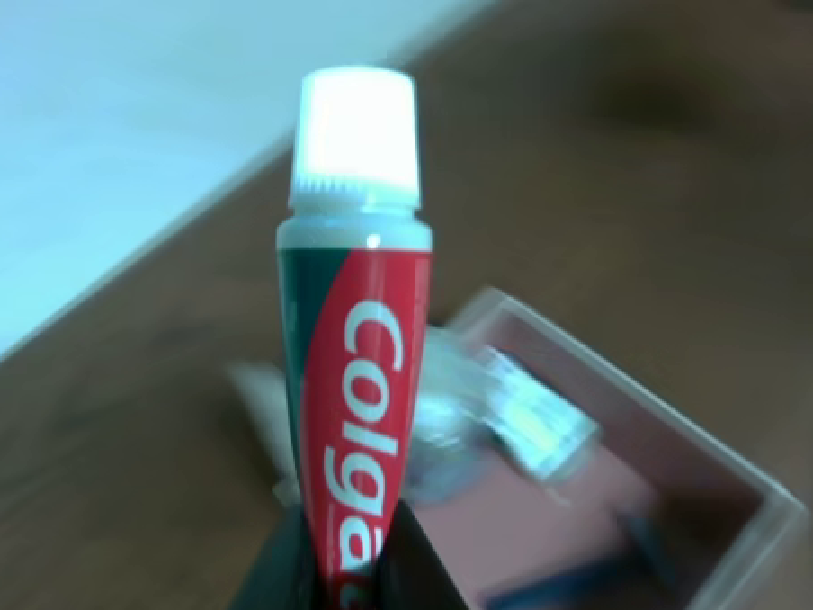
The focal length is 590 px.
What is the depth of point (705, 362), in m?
0.424
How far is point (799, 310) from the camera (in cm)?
43.2
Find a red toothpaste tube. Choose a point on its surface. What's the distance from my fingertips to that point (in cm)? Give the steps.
Where the fingertips would meet: pixel (327, 531), depth: about 9.5 cm
Red toothpaste tube: pixel (355, 242), depth: about 7.0 cm
Ahead = object depth - fingertip depth = 7.0 - 9.5 = -2.5 cm
Right of the fingertips: about 0.4 cm
Down from the fingertips: about -4.4 cm
Distance = sqrt(ahead^2 + right^2 + down^2) = sqrt((-2.5)^2 + 0.4^2 + (-4.4)^2) = 5.1 cm
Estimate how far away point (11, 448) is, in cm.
48.7
